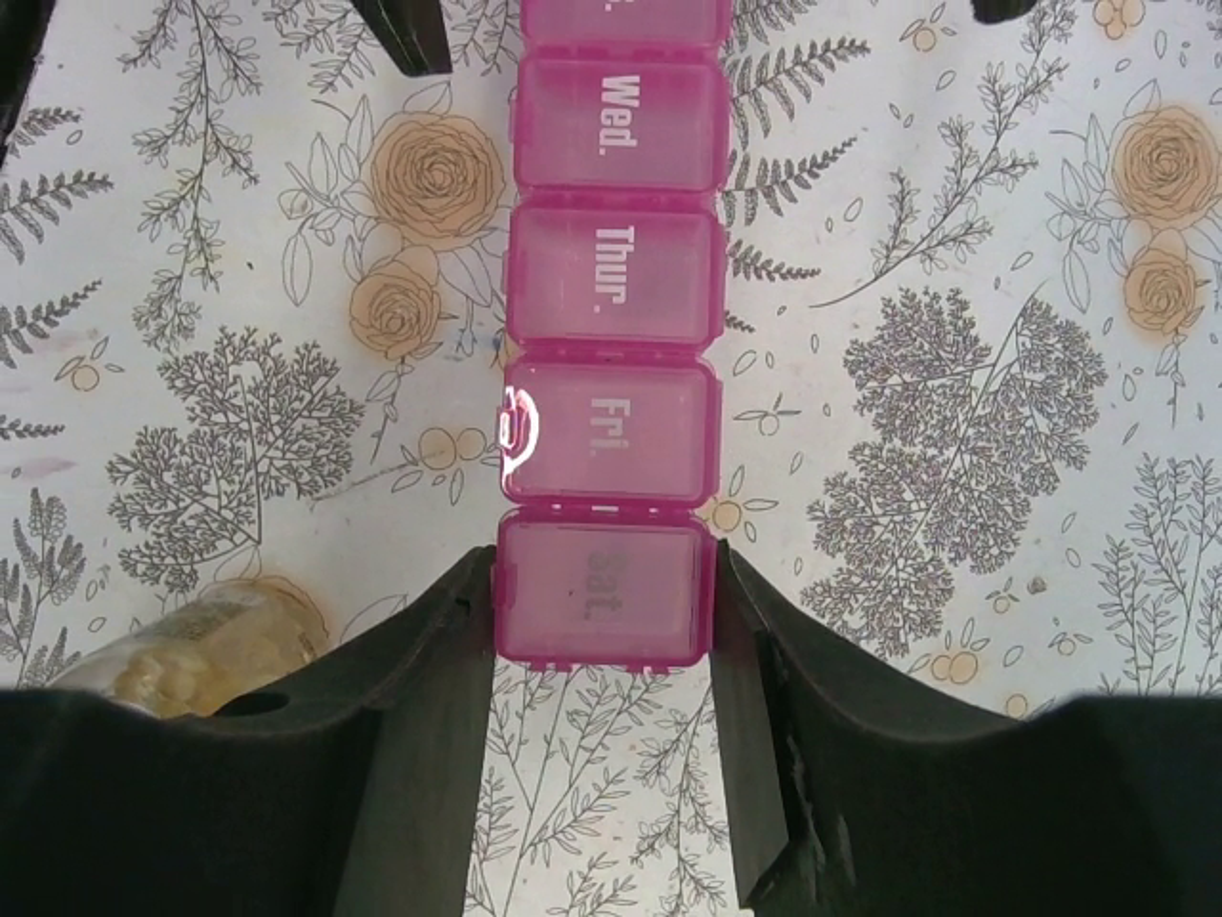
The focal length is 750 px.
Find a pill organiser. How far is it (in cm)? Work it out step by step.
Pixel: (596, 587)
Edge pixels: (601, 663), (606, 514)
Size in pixels = sqrt((606 - 601)^2 + (663 - 514)^2) = 149 px
Physical size ≈ 2.7 cm
Depth = focal length * physical size / size in pixels = 750 * 2.7 / 149 = 13.6 cm
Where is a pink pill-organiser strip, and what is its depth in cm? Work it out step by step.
Pixel: (608, 434)
Edge pixels: (507, 330), (717, 336)
Size in pixels = sqrt((717 - 507)^2 + (336 - 330)^2) = 210 px
Physical size ≈ 3.9 cm
Depth = focal length * physical size / size in pixels = 750 * 3.9 / 210 = 13.9 cm
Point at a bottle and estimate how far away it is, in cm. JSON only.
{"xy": [249, 631], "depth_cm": 18.5}
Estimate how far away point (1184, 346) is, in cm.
24.9
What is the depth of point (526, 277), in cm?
13.7
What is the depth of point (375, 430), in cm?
22.3
